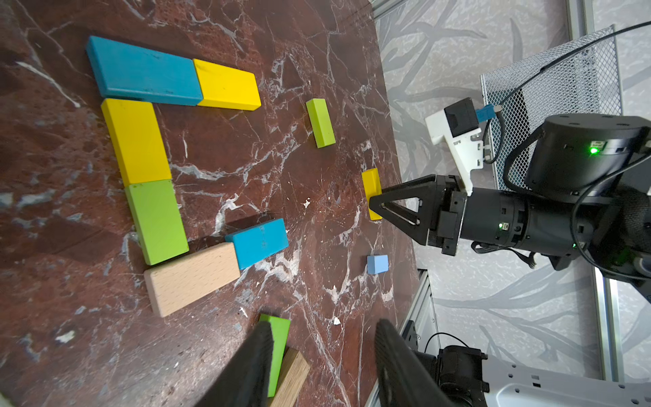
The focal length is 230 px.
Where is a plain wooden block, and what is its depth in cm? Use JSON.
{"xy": [186, 278], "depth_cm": 16.0}
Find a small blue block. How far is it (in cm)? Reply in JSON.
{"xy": [261, 240], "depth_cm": 21.4}
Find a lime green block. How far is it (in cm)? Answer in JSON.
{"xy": [279, 324], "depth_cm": 22.0}
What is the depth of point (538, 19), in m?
0.48
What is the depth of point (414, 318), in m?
0.58
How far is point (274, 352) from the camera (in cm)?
21.2
